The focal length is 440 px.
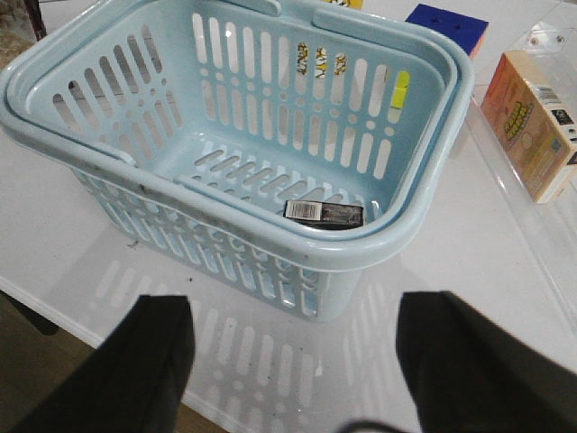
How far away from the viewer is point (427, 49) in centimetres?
35.0

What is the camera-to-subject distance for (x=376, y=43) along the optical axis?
37.0 cm

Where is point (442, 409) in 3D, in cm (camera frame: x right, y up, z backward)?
(2.9, -3.8, -8.4)

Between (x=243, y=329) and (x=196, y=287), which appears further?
(x=196, y=287)

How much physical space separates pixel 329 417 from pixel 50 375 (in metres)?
1.010

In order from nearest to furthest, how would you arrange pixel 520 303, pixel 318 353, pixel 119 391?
pixel 119 391, pixel 318 353, pixel 520 303

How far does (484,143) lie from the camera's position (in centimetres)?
53.6

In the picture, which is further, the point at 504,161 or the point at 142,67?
the point at 504,161

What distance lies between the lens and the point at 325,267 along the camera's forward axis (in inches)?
9.61

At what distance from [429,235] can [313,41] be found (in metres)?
0.226

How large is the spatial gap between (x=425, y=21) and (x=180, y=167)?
33.8 cm

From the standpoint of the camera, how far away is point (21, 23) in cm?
53.3

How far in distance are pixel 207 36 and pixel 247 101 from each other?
0.249ft

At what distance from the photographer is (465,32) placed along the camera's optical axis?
51.7 cm

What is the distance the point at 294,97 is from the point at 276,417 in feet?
0.954

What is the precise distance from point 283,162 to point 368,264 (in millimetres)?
279

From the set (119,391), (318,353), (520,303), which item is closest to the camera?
(119,391)

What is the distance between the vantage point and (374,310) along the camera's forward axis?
16.23 inches

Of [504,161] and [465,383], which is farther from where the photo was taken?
[504,161]

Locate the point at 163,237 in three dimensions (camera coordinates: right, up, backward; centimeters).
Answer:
(-11.2, -2.9, -40.9)

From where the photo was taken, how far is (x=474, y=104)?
57.1 cm

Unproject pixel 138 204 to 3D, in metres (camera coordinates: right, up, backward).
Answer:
(-0.118, 0.001, -0.356)

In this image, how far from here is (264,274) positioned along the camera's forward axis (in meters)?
0.391
